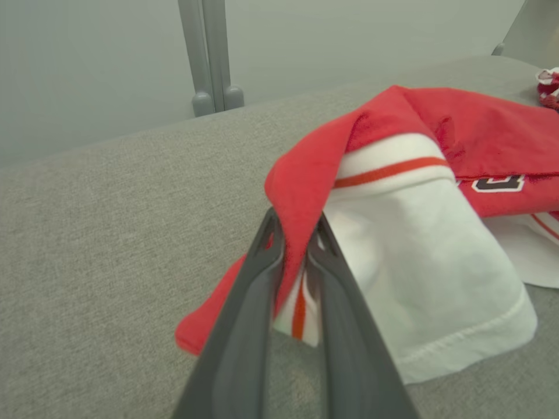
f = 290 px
Input: Does this frame include the red-and-white knit shirt? Format: JSON
Output: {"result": true}
Input: What's nearer the camera in this picture, the point at (502, 113) or the grey metal post at (214, 59)? Format: JSON
Output: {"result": "point at (502, 113)"}
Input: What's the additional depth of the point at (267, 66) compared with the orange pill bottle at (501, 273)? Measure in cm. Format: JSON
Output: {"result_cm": null}
